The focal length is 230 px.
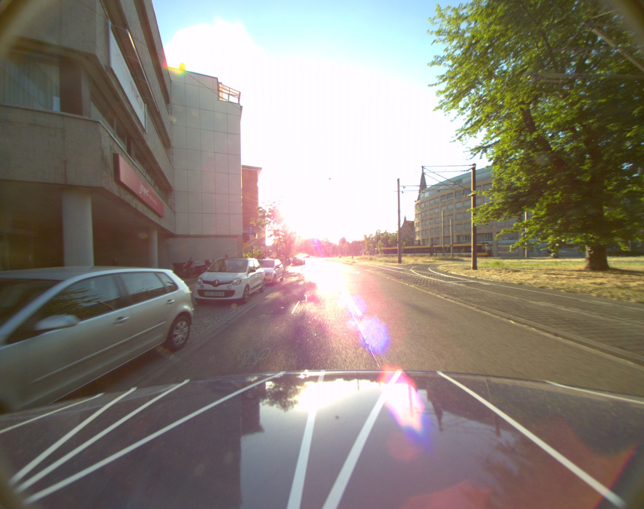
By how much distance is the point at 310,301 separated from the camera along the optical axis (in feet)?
27.2

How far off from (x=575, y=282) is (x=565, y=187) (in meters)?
5.01

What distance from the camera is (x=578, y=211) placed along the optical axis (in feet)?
29.9

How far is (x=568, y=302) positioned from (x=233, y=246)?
21943 millimetres

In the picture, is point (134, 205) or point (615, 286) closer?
point (615, 286)

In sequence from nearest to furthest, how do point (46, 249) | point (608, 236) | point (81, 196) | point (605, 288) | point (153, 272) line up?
point (81, 196) < point (605, 288) < point (608, 236) < point (153, 272) < point (46, 249)

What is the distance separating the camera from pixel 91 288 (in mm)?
2700

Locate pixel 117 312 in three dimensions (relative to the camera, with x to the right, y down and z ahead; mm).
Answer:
(-2566, 695, 2824)

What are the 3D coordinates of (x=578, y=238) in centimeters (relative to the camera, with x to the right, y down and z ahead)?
(1038, -74, 921)

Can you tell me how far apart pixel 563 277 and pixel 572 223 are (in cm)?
298

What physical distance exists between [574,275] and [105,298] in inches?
631

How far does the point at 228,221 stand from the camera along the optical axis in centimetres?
2167

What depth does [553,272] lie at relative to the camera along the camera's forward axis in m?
11.5

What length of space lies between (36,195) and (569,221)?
18606 mm

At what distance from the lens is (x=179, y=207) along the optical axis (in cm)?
2035

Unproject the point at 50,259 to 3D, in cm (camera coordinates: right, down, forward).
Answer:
(-2080, 17, 1723)

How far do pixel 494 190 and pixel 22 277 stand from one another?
28462mm

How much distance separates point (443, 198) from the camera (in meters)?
76.7

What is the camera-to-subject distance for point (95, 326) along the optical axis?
2895 mm

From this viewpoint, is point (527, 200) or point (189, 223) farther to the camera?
point (189, 223)

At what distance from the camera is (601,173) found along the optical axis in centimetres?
861

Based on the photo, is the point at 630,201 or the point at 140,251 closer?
the point at 630,201

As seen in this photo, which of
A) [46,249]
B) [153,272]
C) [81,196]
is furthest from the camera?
[46,249]
